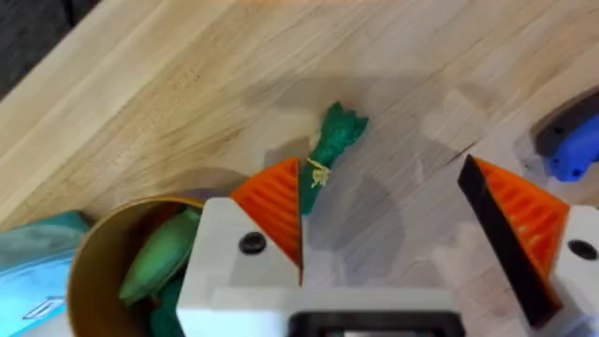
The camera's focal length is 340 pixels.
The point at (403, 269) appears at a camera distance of 11.6 inches.
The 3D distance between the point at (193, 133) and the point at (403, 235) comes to 8.2 inches.
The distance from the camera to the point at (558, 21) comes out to 11.1 inches.
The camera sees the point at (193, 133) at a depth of 12.3 inches.
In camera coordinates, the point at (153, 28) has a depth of 12.4 inches.
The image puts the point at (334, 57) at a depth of 11.8 inches.
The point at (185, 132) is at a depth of 12.4 inches.
